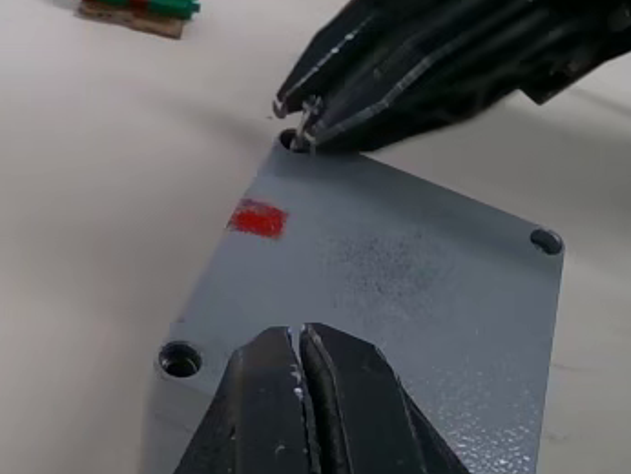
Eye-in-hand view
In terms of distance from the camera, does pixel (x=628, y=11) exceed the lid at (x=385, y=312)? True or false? True
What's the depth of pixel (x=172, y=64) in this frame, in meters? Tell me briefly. It's roughly 0.289 m from the lens.
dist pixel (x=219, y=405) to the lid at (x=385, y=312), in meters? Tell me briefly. Best guess: 0.067 m.
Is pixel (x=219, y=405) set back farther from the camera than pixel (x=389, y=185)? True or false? False
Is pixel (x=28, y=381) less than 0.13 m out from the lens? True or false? False
